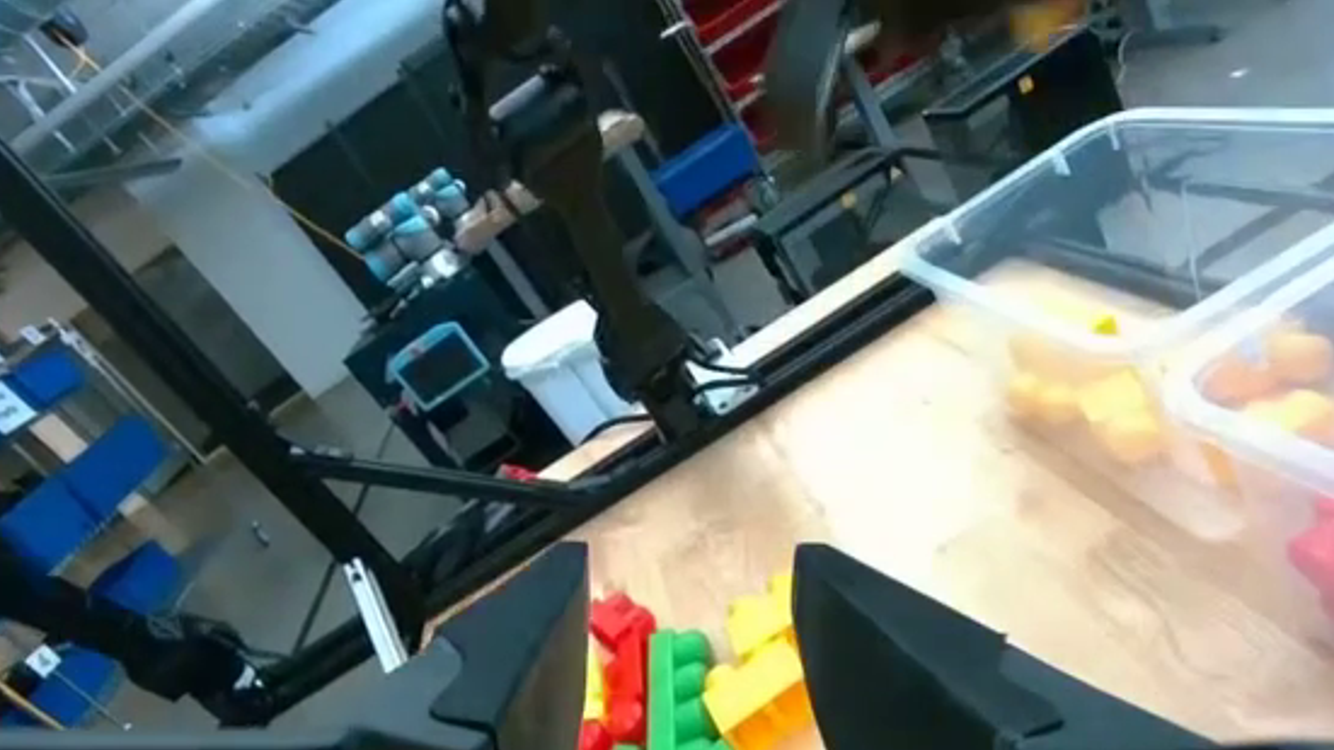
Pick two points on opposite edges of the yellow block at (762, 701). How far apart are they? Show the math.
Actual size: about 4.9 cm
Edge pixels: (743, 663), (781, 738)
Apparent size = sqrt((781 - 743)^2 + (738 - 663)^2) = 84 px
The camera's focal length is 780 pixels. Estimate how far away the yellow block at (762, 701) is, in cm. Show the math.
Distance = focal length * actual size / apparent size = 780 * 4.9 / 84 = 45.5 cm
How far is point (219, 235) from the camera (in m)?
5.15
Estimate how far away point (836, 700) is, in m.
0.09
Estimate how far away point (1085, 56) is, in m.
2.31
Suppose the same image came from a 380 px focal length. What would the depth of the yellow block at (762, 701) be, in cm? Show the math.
Distance = focal length * actual size / apparent size = 380 * 4.9 / 84 = 22.2 cm
